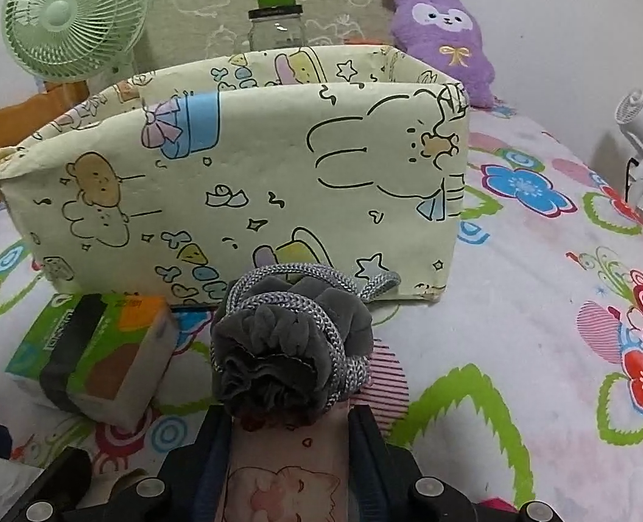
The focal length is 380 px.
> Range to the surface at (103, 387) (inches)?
approx. 4.5 inches
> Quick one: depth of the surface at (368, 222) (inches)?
approx. 5.5 inches
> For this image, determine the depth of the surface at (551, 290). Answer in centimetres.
approx. 17.4 centimetres
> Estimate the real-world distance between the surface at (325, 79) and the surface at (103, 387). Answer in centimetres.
approx. 22.4 centimetres
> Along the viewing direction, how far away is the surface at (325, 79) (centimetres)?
approx. 23.5 centimetres
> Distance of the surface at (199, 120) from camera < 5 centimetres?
no
